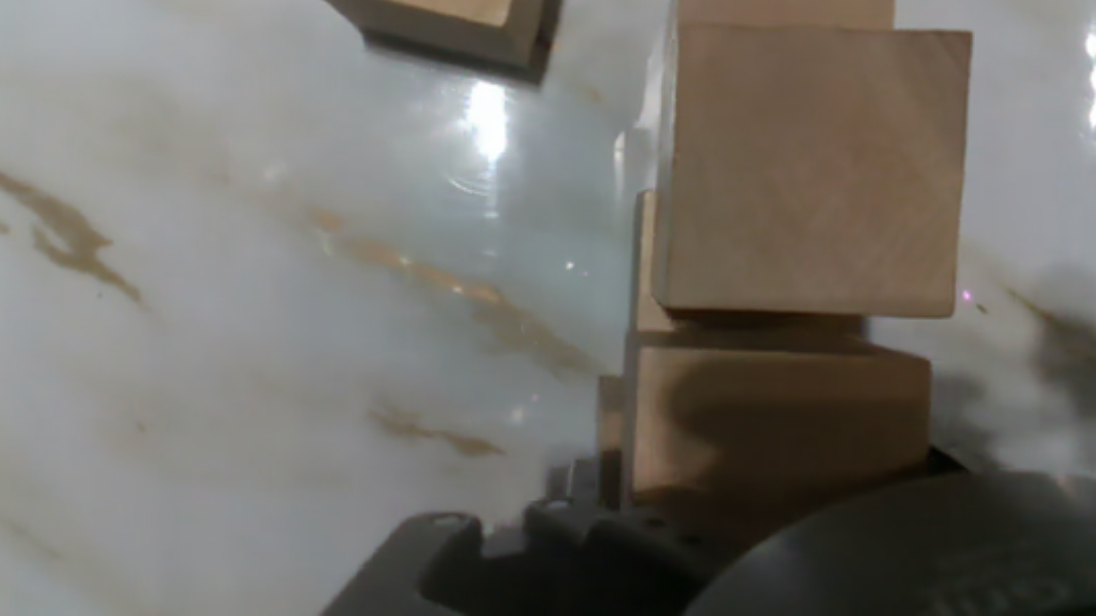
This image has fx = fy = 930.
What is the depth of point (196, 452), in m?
0.304
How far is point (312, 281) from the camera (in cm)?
30.5
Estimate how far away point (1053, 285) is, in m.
0.310
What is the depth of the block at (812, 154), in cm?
18.7
